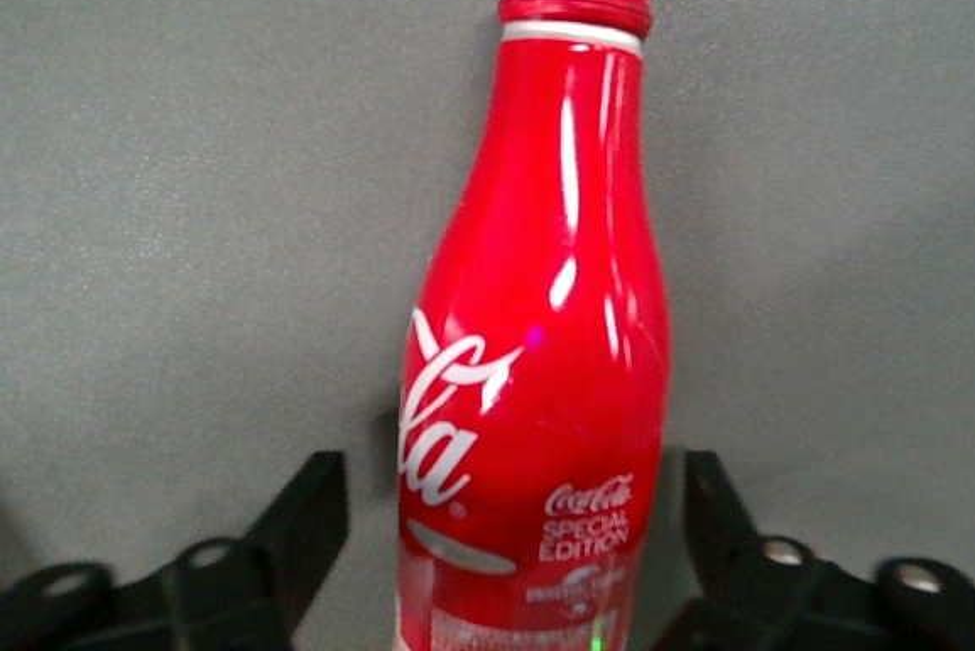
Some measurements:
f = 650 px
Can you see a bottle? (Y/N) Y.
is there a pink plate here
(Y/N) N.
